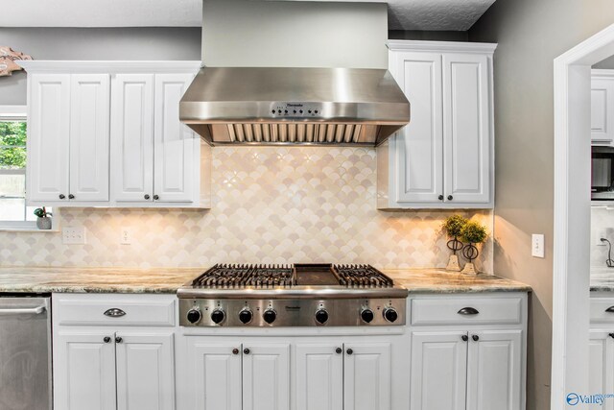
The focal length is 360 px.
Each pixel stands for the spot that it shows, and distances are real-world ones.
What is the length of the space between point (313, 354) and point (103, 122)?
1949mm

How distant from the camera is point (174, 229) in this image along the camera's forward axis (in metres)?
2.63

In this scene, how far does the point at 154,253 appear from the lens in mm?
2625

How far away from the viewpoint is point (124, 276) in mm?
2342

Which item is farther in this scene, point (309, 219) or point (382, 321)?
point (309, 219)

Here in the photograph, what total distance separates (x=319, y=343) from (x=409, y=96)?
1598mm

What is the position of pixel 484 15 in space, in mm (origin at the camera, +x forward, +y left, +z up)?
(2492, -1232, 1315)

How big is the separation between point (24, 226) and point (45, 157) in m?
0.75

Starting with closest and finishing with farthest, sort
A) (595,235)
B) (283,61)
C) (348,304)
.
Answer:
(348,304) → (283,61) → (595,235)

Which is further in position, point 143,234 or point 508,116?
point 143,234

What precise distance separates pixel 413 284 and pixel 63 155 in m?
2.35

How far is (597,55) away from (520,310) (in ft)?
4.37

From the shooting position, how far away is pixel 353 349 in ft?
6.44

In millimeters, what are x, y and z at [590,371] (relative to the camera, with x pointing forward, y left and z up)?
(1947, -1541, -902)

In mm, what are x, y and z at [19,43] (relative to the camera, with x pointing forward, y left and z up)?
(2664, 2137, 1199)

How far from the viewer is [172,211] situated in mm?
2625

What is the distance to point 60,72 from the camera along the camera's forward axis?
2.32 metres

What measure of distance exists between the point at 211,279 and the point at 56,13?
215 cm

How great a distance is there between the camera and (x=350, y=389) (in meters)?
1.96

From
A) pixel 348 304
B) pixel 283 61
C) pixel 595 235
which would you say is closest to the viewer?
pixel 348 304

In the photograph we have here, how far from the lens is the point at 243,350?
1938 mm

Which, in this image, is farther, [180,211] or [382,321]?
[180,211]

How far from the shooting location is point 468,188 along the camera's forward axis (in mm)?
2309
